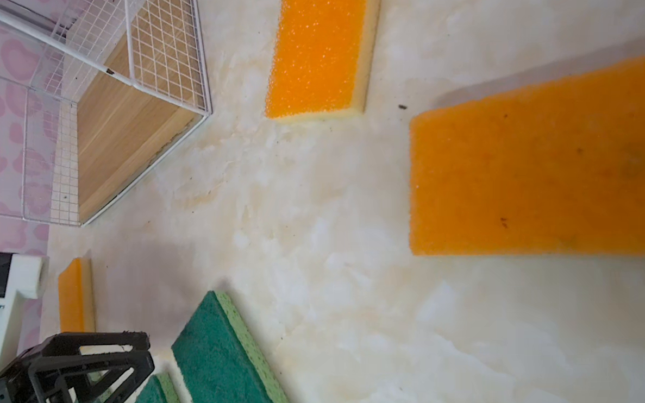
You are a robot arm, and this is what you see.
**From the camera's point of view, is the spot at pixel x=69, y=207 or the orange sponge seen at x=589, y=157 farther away?**
The spot at pixel x=69, y=207.

**From the camera's point of view, is the spot at pixel x=576, y=50 or the spot at pixel x=300, y=177 farther away?**
The spot at pixel x=300, y=177.

**From the camera's point of view, is the spot at pixel x=107, y=100 or the spot at pixel x=216, y=297 farther away?**
The spot at pixel x=107, y=100.

**From the camera's point of view, is the spot at pixel x=217, y=136 or the spot at pixel x=105, y=181 farther away?**
The spot at pixel x=105, y=181.

**What's the distance between the spot at pixel x=107, y=100 and the spot at pixel x=69, y=207? A rough figure will do. Spell it out.**
Nineteen centimetres.

**Length of the straight line joining the spot at pixel x=216, y=297 and the orange sponge seen at x=589, y=157? A rough figure will do. Spell it out.**
Twenty-three centimetres.

